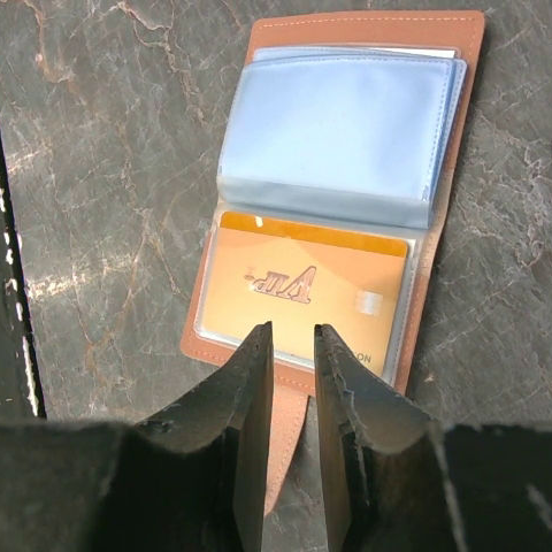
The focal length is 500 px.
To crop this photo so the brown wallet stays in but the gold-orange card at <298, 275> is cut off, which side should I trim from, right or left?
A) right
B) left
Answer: B
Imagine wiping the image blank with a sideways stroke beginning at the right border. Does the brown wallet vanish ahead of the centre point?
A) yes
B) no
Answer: A
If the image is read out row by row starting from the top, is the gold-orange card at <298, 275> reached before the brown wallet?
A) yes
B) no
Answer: B
